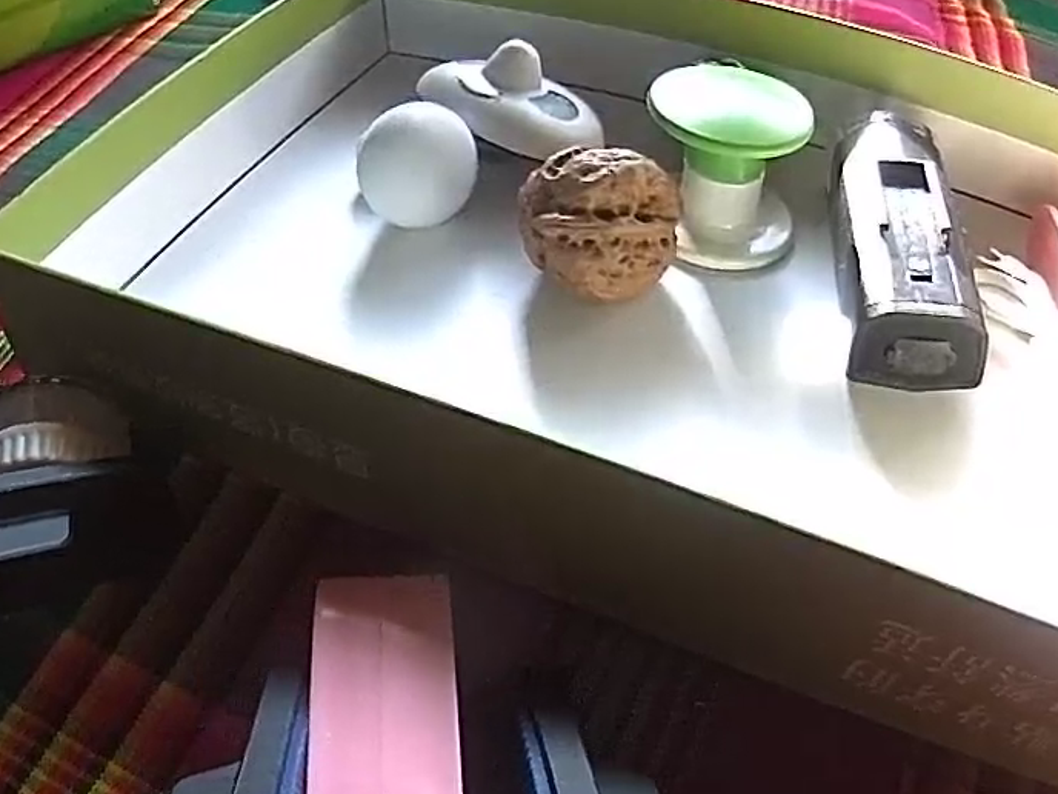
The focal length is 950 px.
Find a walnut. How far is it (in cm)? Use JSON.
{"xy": [597, 223], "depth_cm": 16.0}
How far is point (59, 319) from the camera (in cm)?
15.0
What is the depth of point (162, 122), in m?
0.184
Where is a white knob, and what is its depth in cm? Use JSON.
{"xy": [417, 165], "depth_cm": 18.2}
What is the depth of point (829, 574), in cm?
10.2
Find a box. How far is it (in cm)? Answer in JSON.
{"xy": [563, 525], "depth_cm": 12.1}
